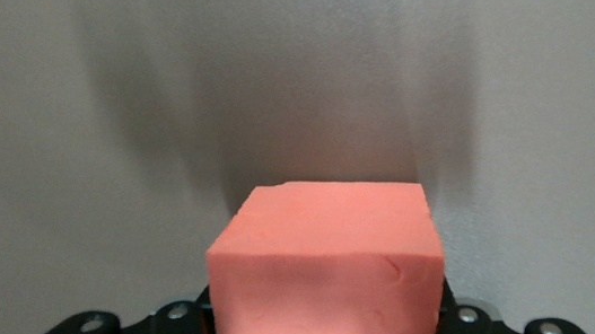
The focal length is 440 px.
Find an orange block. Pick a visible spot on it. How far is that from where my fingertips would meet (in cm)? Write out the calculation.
Where the fingertips would meet: at (335, 286), depth ≈ 16.4 cm
Orange block: at (327, 269), depth ≈ 11.3 cm
Ahead = object depth - fingertip depth = 11.3 - 16.4 = -5.1 cm
Right of the fingertips ≈ 0.1 cm
Down from the fingertips ≈ -2.4 cm
Straight-line distance = √(ahead² + right² + down²) = √((-5.1)² + 0.1² + (-2.4)²) = 5.6 cm
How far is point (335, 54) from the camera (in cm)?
16.4
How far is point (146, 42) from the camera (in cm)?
16.4
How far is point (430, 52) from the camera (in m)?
0.16
